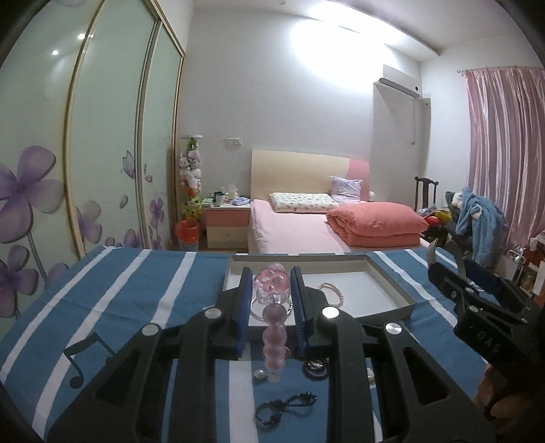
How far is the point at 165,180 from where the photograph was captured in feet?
6.290

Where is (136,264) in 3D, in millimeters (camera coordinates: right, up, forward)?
(-319, -101, 411)

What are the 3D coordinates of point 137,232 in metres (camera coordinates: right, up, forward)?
(-1.036, -0.080, 1.375)

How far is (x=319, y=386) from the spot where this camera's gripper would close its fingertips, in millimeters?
180

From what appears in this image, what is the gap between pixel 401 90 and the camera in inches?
83.17

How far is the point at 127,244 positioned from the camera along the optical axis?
1.206 meters

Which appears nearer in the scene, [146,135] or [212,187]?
[146,135]

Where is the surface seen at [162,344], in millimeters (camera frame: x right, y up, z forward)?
(-39, -43, 57)

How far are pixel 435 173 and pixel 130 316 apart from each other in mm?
3417

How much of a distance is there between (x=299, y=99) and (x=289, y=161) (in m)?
0.770

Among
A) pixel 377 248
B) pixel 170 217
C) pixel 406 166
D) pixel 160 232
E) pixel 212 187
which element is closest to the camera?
pixel 377 248

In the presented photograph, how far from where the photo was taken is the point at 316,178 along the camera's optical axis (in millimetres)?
2339

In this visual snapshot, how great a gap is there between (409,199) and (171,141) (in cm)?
333.2

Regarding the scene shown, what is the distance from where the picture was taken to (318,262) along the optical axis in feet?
1.505

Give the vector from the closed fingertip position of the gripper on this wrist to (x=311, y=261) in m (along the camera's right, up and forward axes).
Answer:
(0.089, -0.052, 0.328)

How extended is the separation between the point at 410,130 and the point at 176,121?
10.405 feet

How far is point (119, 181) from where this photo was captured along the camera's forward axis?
1075mm

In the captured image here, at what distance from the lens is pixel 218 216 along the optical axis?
6.716 feet

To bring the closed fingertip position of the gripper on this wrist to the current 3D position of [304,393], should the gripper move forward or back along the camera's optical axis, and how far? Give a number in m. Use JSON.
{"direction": "forward", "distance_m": 0.047}

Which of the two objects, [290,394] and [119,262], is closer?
[290,394]

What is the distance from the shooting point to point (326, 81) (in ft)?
6.824

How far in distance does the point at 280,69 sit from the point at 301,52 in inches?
15.40

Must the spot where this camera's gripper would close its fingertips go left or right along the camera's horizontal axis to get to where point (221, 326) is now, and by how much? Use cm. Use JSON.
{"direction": "left", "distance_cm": 1.9}

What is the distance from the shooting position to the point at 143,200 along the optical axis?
1.395 meters

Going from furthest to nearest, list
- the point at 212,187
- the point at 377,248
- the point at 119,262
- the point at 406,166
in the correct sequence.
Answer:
the point at 406,166
the point at 212,187
the point at 377,248
the point at 119,262

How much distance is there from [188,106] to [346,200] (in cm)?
205.9

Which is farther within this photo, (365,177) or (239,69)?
(365,177)
